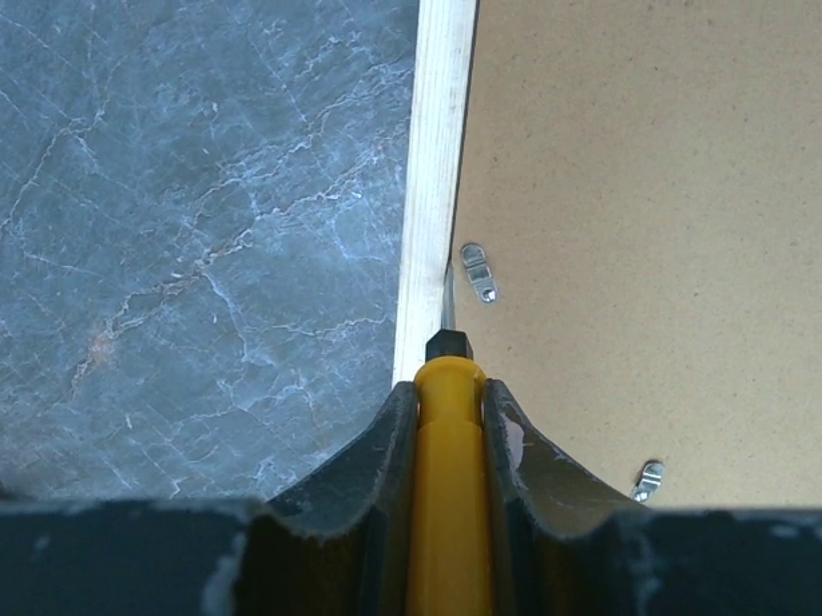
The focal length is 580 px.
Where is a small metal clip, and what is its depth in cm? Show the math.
Pixel: (480, 277)
Opposite edges: (469, 244), (489, 302)
Span in pixels = √((489 − 469)² + (302 − 244)²) = 61 px
True span ≈ 2.2 cm
Distance = focal length × true span ÷ span in pixels = 580 × 2.2 ÷ 61 = 20.9 cm
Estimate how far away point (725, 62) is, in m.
0.171
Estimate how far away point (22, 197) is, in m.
0.214
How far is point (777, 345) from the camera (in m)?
0.207
